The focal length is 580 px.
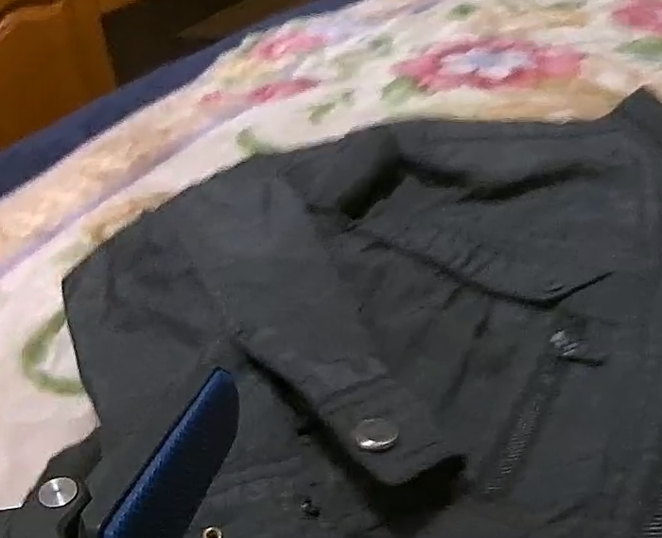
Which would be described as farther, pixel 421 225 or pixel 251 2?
pixel 251 2

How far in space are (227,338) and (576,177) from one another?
0.243 metres

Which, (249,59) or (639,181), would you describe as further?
(249,59)

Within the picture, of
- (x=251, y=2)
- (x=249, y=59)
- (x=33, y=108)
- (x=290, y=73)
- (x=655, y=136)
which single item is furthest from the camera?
(x=251, y=2)

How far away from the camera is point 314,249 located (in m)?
0.319

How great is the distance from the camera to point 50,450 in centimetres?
28.2

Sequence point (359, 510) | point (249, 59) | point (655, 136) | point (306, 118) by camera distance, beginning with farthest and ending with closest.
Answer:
point (249, 59) > point (306, 118) > point (655, 136) > point (359, 510)

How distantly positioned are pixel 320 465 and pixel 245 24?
4.130 ft

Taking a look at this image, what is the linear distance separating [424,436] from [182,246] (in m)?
0.195

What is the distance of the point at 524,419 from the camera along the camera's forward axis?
234 millimetres

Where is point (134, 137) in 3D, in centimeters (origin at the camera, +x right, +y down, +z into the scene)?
(-22.5, -13.9, 61.9)

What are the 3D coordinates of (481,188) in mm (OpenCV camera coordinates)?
(98, -52, 370)

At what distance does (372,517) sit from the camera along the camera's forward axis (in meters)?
0.207

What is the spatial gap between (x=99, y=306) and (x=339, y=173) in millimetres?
175

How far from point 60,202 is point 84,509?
514 millimetres

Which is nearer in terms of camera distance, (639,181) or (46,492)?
(46,492)

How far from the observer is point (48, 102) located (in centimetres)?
112.3

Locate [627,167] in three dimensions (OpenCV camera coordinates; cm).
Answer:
(19.6, -6.6, 34.8)

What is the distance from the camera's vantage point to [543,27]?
67.9cm

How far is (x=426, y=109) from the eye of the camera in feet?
1.713

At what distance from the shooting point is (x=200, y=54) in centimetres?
85.2

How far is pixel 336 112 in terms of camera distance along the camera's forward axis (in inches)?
21.78

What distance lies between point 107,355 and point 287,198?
14.8 cm
